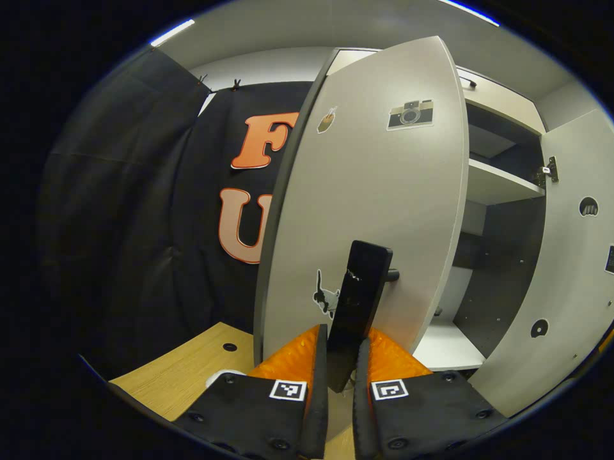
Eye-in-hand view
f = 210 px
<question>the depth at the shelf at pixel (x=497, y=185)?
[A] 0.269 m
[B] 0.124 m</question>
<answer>[A]</answer>
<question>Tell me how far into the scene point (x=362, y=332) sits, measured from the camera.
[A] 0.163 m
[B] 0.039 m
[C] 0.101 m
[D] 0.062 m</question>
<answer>[C]</answer>
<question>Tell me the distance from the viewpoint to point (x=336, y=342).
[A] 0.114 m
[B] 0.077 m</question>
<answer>[A]</answer>
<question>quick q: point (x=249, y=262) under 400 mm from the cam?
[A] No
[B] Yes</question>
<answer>[A]</answer>
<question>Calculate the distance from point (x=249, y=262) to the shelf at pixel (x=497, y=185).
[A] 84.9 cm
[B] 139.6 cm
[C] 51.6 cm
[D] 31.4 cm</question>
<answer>[A]</answer>
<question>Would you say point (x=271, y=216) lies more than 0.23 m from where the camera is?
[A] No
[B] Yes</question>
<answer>[B]</answer>
